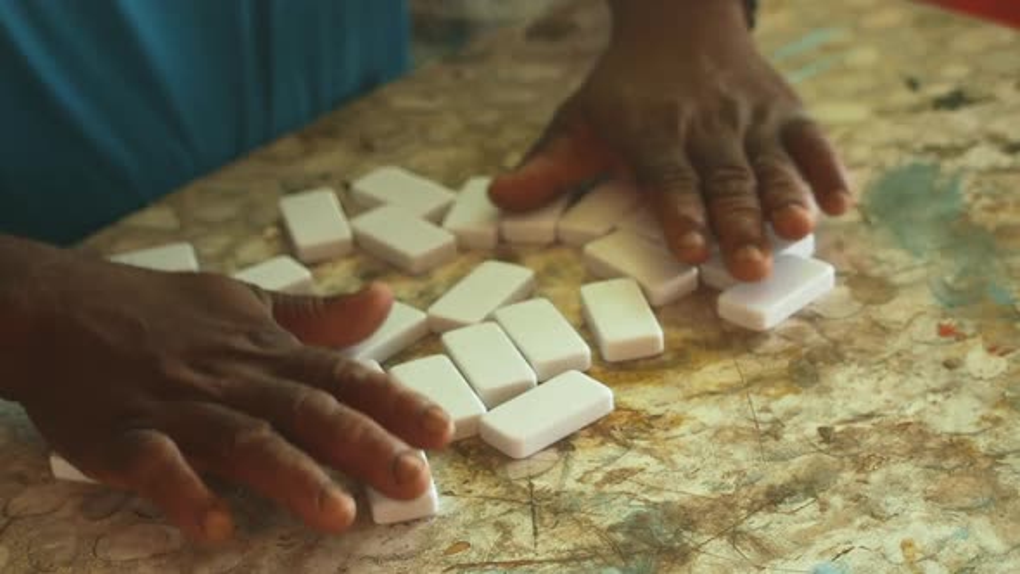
[request] How far into the scene is the scattered domino located at (547, 414), counting from the camera? No need to be exact. Reply in plain English.
[reply] I'd estimate 65 centimeters.
[request] Calculate the distance from the point at (533, 215) to the scattered domino located at (547, 414). No need to be exact. Reply in plain English.
[reply] Around 13 centimeters.
[request] What's the distance from my viewpoint to the point at (163, 408)? No need to be exact. Reply in plain English.
[reply] Around 63 centimeters.
[request] What's the camera's distance to the point at (721, 97)? No need to be exact. Reply in plain English.
[reply] That's 76 centimeters.
[request] What's the distance to the point at (612, 327) from the camera position? No need to be exact. Reply in plain English.
[reply] 69 centimeters, roughly.
[request] Need depth of the point at (533, 215) from the camera. No need to be exact. Reply in plain English.
[reply] I'd say 76 centimeters.
